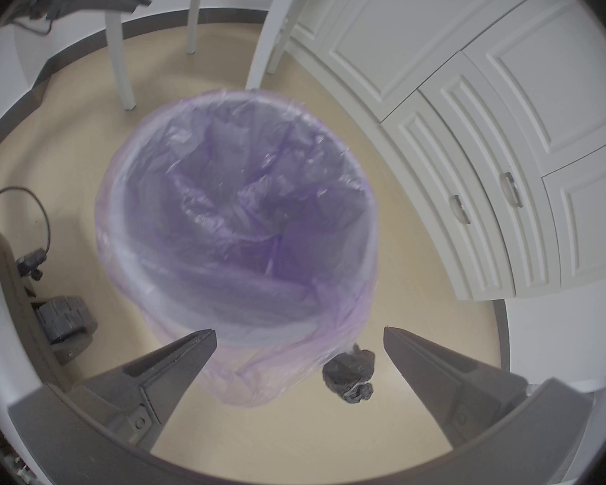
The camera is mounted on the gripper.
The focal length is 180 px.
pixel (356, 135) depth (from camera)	0.61 m
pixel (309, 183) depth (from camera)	0.21 m
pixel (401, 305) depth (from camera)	0.49 m
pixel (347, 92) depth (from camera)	0.57 m
